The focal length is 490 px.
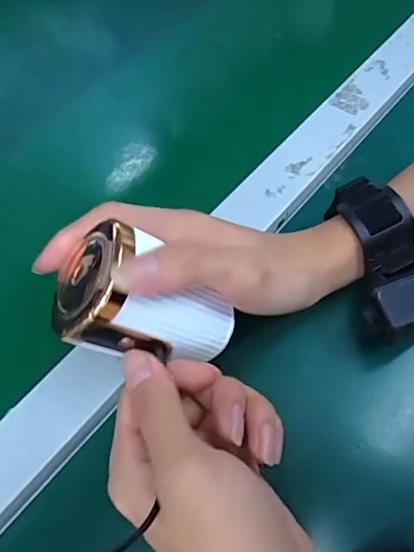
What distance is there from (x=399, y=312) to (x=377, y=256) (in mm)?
36

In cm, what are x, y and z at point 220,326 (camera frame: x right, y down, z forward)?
(0.8, 2.4, 24.5)

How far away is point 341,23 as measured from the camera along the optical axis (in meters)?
0.732

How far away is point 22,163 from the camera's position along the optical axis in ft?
2.431

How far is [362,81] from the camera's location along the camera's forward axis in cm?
37.4

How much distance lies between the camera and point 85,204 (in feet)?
2.702

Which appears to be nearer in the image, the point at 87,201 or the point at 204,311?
the point at 204,311

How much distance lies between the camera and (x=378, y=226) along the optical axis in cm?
26.0

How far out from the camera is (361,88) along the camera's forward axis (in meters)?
0.371

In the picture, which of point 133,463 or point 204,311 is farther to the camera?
point 204,311

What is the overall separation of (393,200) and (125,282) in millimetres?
156

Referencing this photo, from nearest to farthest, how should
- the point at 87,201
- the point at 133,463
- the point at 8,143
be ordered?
the point at 133,463 < the point at 8,143 < the point at 87,201

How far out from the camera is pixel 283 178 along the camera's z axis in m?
0.342

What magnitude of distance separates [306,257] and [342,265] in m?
0.022

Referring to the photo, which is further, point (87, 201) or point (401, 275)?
point (87, 201)

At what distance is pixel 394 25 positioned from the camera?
0.751 metres

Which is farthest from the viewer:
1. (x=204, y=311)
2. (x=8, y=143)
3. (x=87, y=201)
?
(x=87, y=201)

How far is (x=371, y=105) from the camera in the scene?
362mm

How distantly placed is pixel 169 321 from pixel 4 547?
14.9 centimetres

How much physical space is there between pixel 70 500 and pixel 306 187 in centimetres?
24.1

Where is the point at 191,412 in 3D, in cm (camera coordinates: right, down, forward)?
(-0.6, 6.5, 24.0)

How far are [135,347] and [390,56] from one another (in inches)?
12.75

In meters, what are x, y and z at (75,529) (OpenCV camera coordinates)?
(-0.066, 0.132, 0.269)
